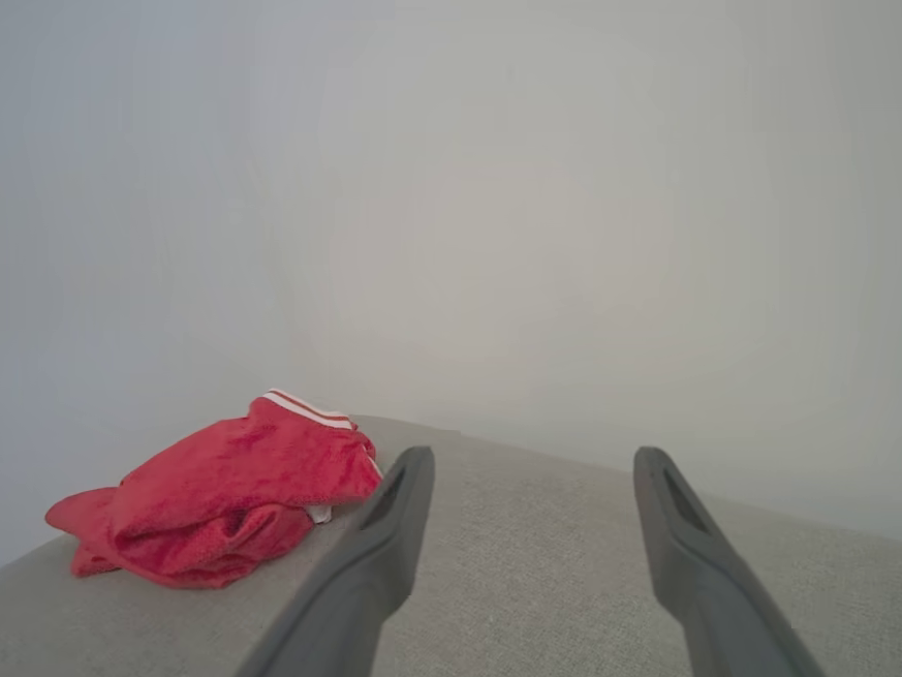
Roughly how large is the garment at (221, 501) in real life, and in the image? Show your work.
Real size ~ 22.0 cm
Edge pixels: (79, 576), (357, 431)
Size in pixels = sqrt((357 - 79)**2 + (576 - 431)**2) = 314 px
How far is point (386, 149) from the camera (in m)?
0.577
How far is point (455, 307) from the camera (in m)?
0.603
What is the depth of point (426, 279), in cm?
60.9
